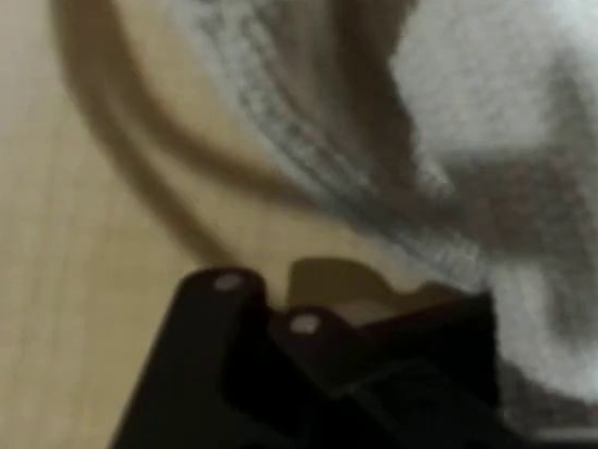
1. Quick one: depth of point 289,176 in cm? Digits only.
15.1
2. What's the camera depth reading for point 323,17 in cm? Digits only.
14.7
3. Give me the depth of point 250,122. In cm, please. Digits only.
14.5
